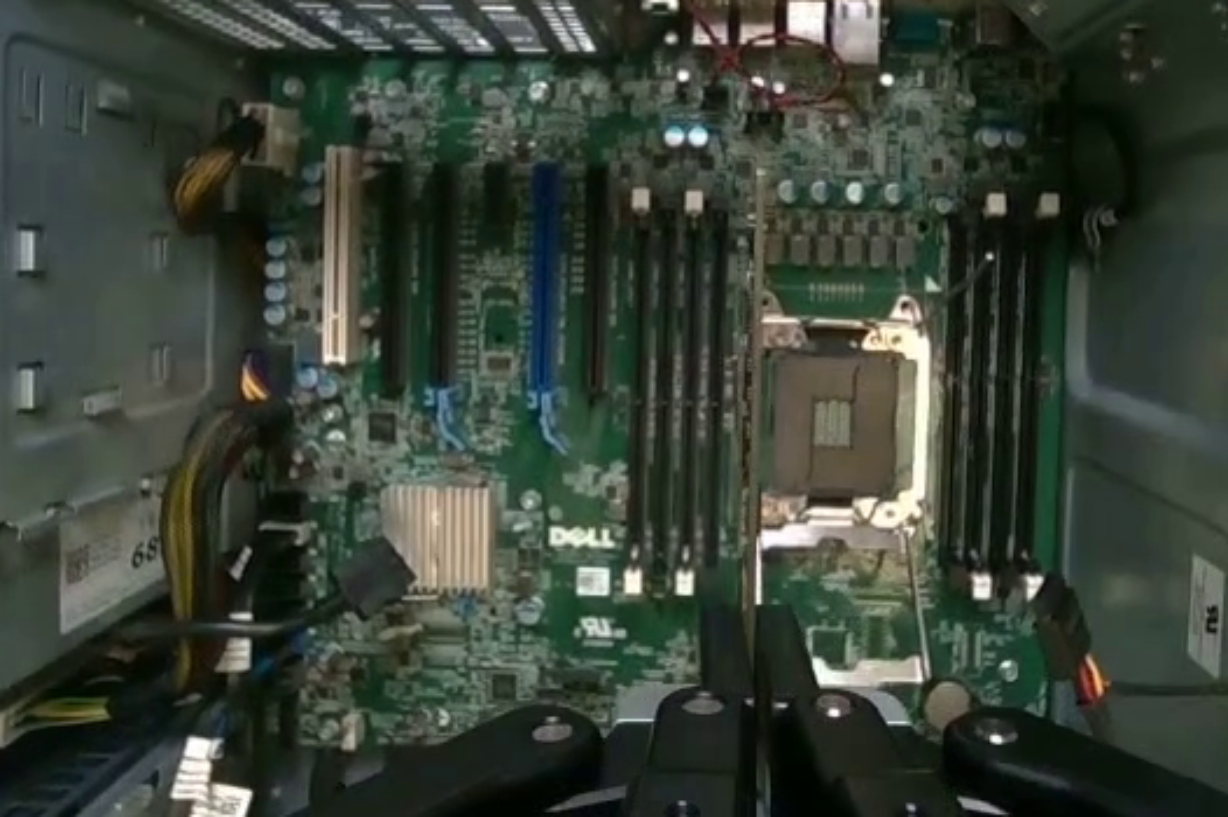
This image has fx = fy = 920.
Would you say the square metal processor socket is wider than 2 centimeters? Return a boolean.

true

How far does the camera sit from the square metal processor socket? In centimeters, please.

Its depth is about 37.2 centimeters.

